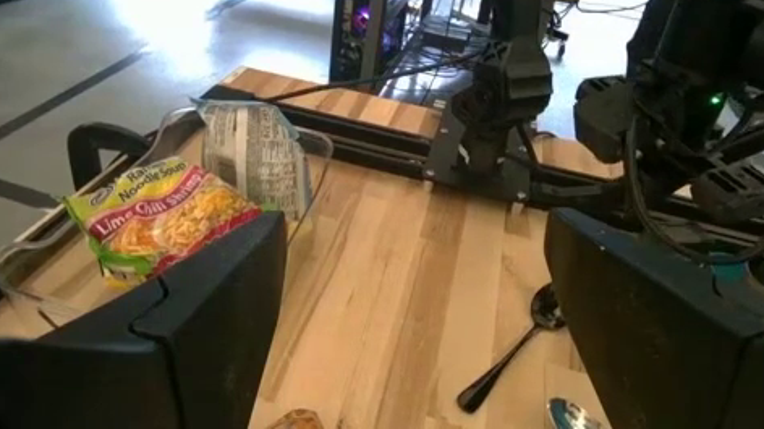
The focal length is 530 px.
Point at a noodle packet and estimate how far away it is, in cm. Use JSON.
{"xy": [167, 209], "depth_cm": 41.5}
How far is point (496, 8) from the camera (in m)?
0.55
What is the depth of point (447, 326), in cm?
46.4
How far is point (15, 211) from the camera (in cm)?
172.6
